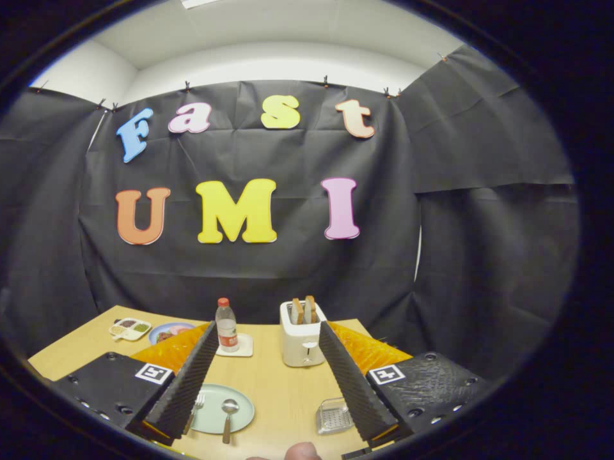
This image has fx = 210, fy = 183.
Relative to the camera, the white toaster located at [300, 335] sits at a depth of 44.6 cm.
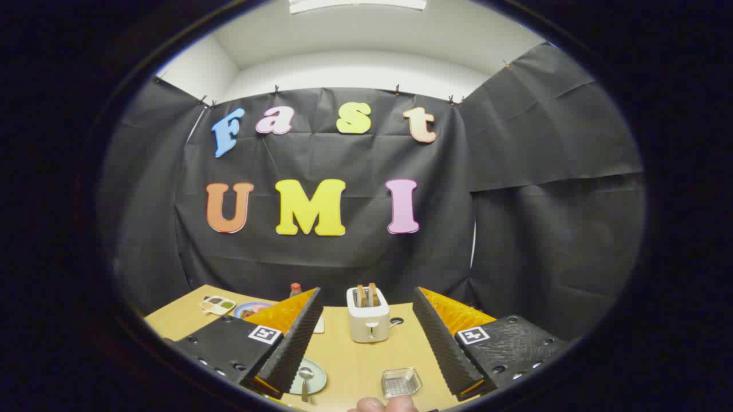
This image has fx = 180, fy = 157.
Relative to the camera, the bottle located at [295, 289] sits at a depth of 49.1 cm.
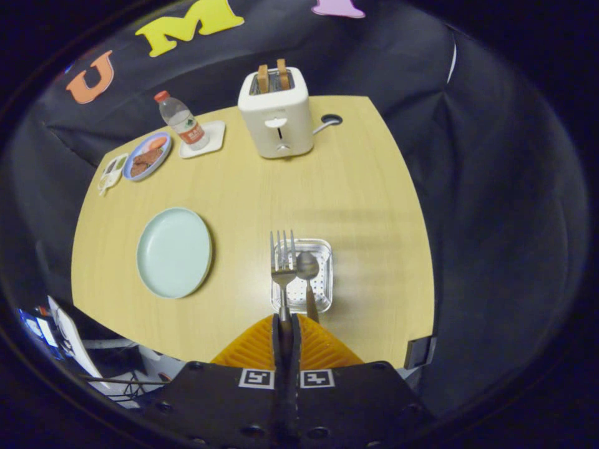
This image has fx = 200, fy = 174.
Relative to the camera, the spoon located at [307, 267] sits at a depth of 31.3 cm.
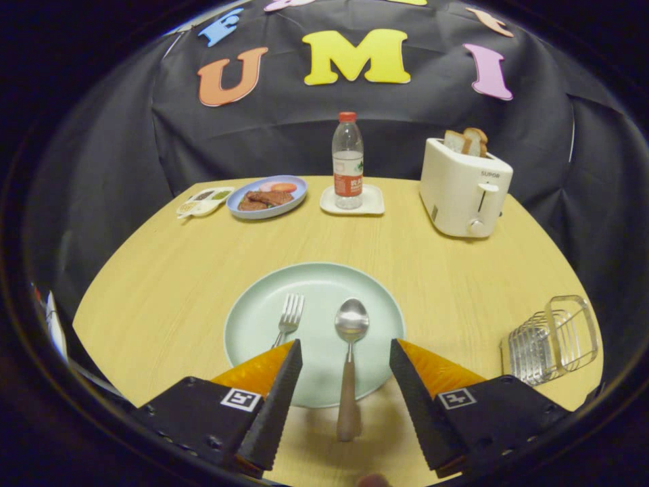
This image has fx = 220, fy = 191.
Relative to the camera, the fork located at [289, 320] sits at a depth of 24.6 cm.
